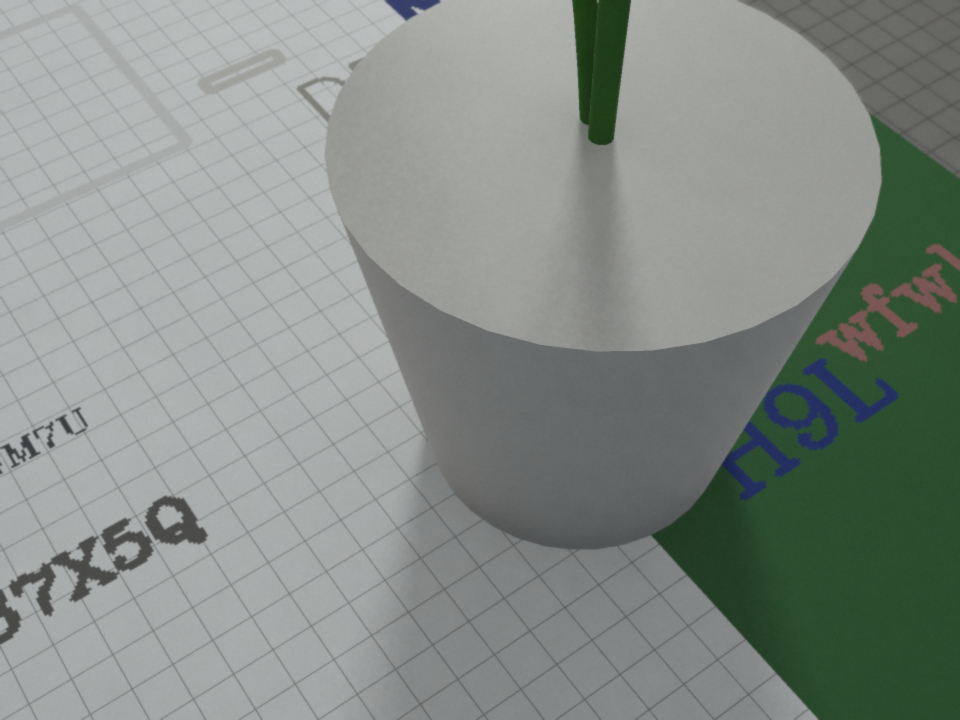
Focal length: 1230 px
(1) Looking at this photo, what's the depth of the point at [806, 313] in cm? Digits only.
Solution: 18.3
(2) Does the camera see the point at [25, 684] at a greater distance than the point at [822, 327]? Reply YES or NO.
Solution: NO
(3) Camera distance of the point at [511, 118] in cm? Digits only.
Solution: 19.9
